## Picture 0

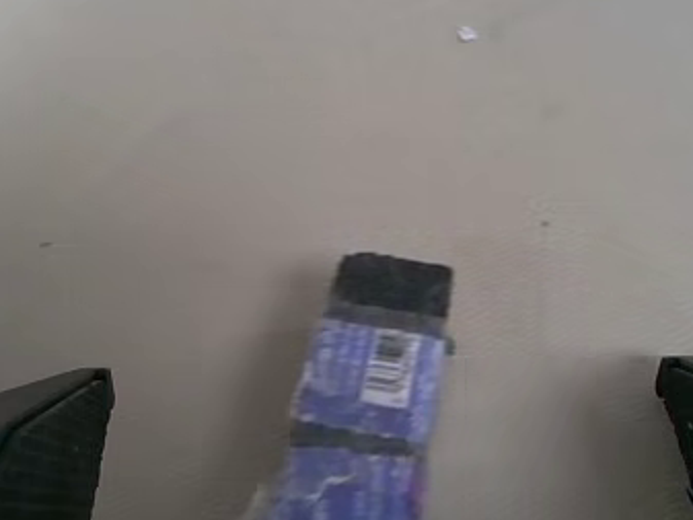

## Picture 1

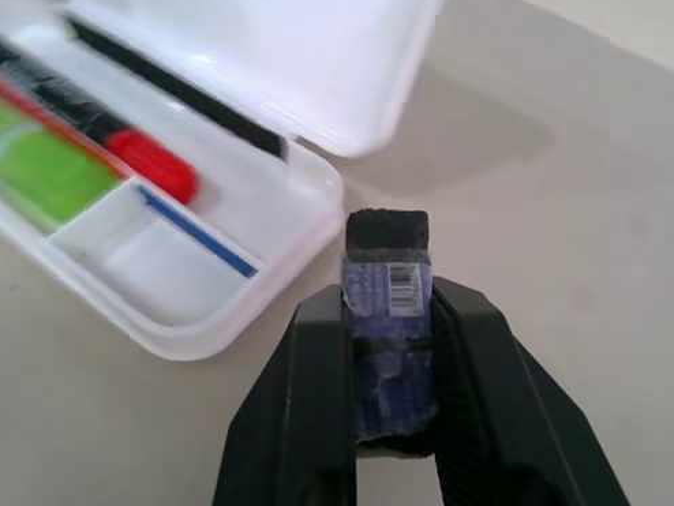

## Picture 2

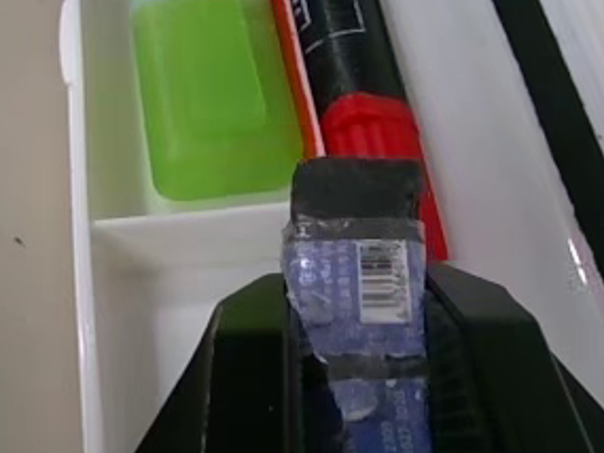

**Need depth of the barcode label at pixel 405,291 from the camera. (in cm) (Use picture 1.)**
Somewhere near 8.7 cm.

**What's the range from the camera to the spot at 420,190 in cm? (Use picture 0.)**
Estimated at 12.5 cm.

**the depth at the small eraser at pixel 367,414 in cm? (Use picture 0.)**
Approximately 9.5 cm.

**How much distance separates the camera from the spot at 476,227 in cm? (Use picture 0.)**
Close to 12.1 cm.

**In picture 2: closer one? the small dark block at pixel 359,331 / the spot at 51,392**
The small dark block at pixel 359,331 is closer.

